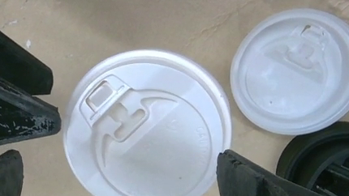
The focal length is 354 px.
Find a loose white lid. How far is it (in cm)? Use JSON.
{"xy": [299, 70], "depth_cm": 26.5}
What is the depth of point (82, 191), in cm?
32.5
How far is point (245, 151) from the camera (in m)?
0.29
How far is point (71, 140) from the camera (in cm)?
17.5
